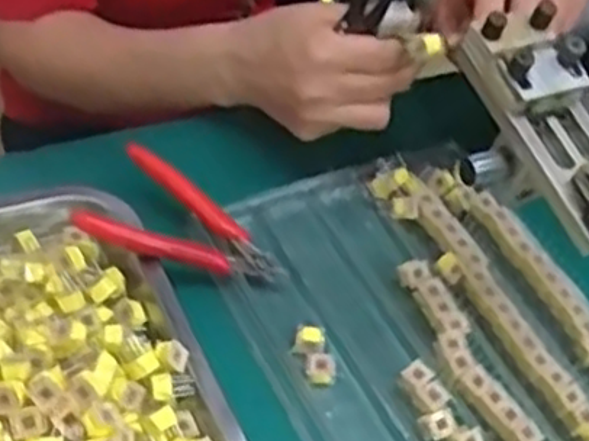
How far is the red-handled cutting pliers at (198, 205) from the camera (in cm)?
52.9
